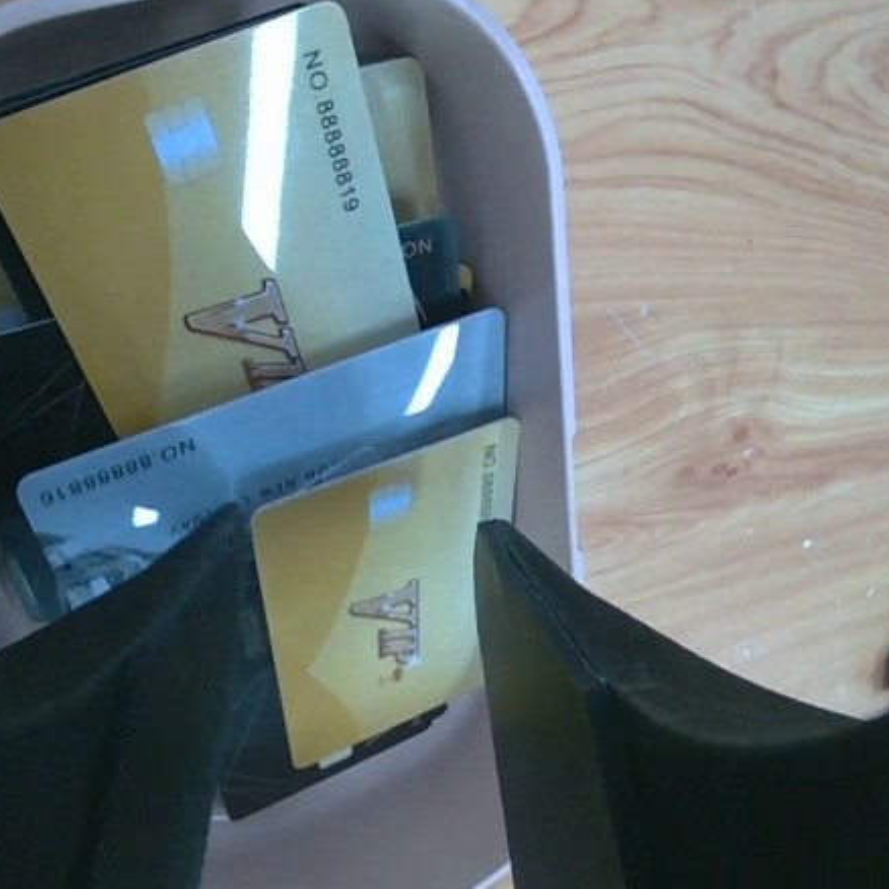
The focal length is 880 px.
Name the side of the credit cards at (x=177, y=240) where the gold credit card at (x=380, y=618) is, left or right.
Answer:
right
Would the NumPy slice img[:, :img.shape[1] // 2] include the credit cards at (x=177, y=240)?
Answer:
yes
